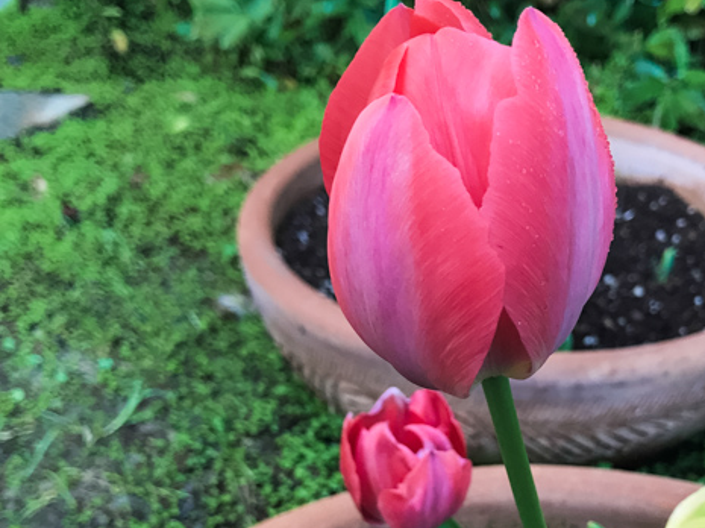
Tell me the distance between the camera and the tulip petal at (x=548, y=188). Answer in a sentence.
I'd say 9.8 in.

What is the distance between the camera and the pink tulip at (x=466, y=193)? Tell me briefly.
About 9.7 in.

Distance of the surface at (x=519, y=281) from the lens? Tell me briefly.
10.0 in, roughly.

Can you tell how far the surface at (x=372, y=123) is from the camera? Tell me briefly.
About 9.6 in.

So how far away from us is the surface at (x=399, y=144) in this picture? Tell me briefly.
9.6 in, roughly.

